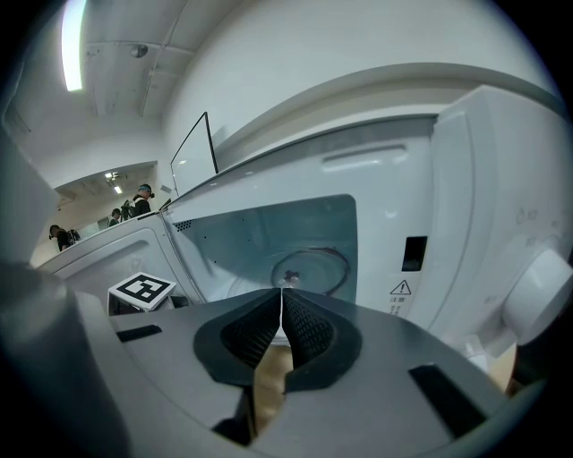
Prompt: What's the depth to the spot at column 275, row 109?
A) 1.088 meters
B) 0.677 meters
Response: B

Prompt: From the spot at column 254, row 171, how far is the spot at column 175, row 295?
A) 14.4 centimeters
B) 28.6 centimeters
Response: B

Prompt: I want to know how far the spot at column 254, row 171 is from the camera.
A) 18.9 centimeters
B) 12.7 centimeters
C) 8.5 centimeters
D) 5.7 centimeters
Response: C

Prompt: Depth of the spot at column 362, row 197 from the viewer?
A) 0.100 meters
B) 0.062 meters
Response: B

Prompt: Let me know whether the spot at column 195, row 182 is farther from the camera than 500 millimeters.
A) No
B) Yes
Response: B

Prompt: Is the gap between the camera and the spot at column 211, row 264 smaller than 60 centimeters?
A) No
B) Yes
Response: B

